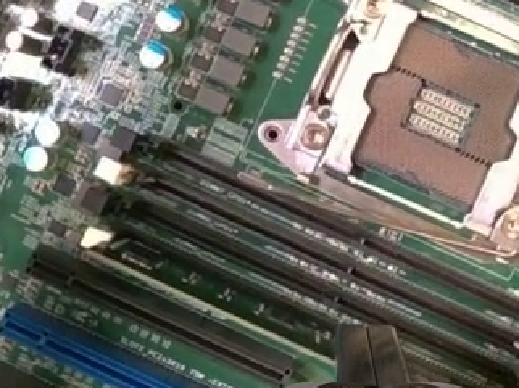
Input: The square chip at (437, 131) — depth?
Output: 21.0 centimetres
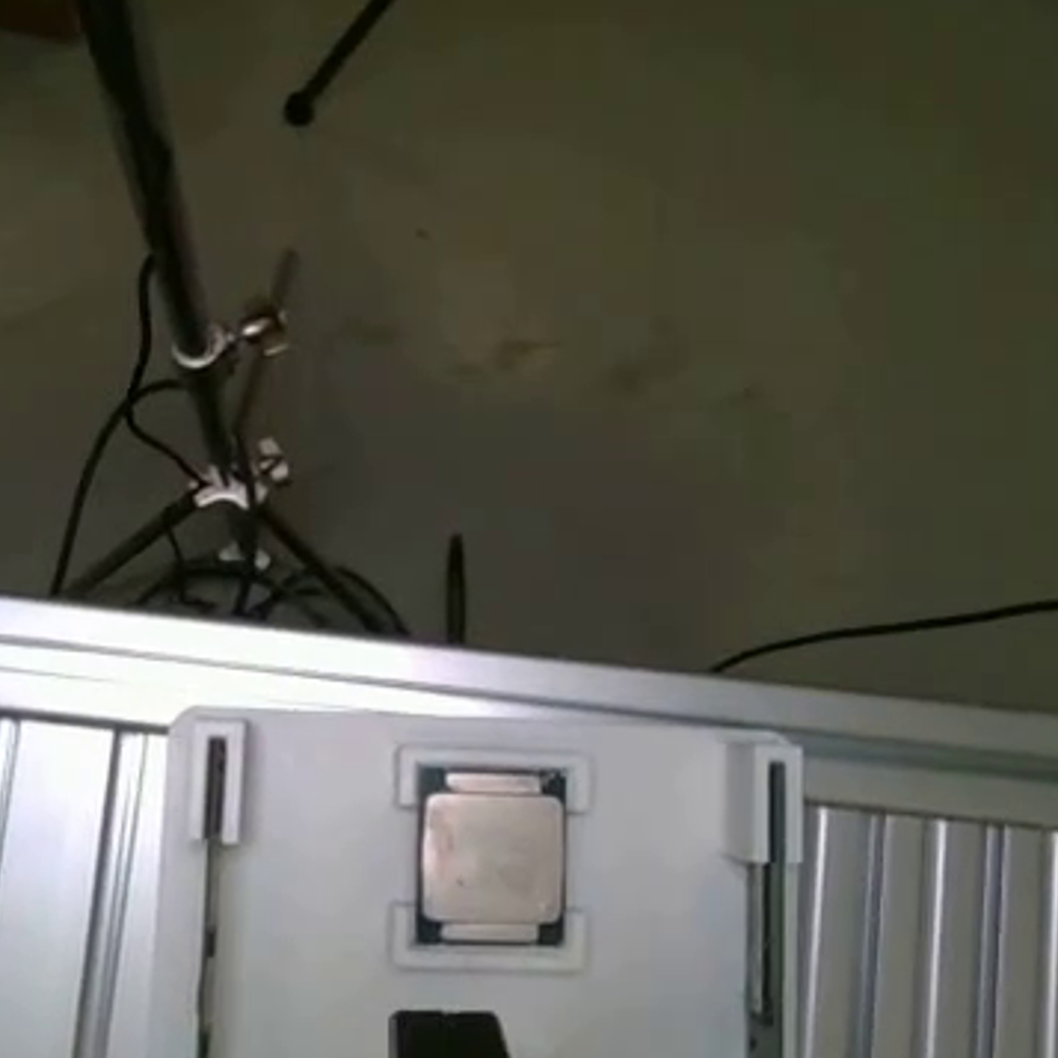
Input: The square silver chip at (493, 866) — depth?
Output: 34.4 centimetres
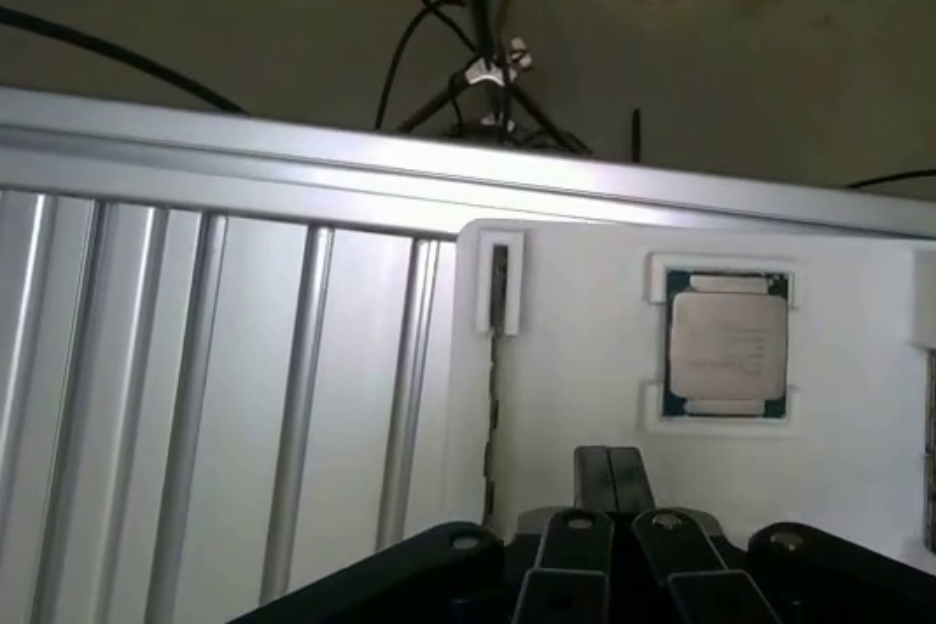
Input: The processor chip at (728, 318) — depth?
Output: 24.4 centimetres
